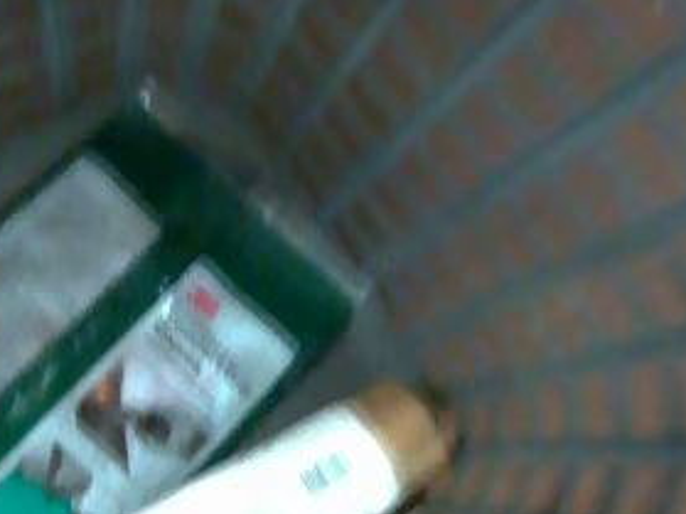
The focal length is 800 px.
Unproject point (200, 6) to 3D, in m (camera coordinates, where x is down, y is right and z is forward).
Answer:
(-0.099, -0.057, 0.320)

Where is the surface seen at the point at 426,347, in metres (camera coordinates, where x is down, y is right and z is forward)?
(0.041, 0.037, 0.356)

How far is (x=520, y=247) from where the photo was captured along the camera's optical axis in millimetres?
270

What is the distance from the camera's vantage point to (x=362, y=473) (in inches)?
12.44

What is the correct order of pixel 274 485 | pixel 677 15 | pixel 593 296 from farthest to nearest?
1. pixel 274 485
2. pixel 593 296
3. pixel 677 15

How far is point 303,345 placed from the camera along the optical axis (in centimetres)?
36.1

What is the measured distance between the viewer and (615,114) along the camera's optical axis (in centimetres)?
21.3

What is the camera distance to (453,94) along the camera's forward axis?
257 mm

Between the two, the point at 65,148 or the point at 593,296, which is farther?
the point at 65,148

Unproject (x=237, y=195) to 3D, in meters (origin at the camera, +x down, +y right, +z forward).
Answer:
(-0.028, -0.049, 0.369)

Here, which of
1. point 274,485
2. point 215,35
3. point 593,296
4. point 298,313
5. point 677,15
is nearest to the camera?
point 677,15

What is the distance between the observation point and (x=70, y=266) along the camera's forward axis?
1.103ft

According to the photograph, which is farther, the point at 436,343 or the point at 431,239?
the point at 436,343

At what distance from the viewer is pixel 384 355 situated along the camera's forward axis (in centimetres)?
37.0

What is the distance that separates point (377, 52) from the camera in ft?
0.899

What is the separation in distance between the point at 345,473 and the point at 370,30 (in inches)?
6.57

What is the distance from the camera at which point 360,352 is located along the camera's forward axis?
0.370 metres

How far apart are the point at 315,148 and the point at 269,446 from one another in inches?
4.89

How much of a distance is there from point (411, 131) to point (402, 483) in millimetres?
141

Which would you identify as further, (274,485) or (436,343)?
(436,343)

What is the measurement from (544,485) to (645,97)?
145 millimetres

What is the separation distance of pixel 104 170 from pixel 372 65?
5.46 inches

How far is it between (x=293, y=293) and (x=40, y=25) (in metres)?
0.153
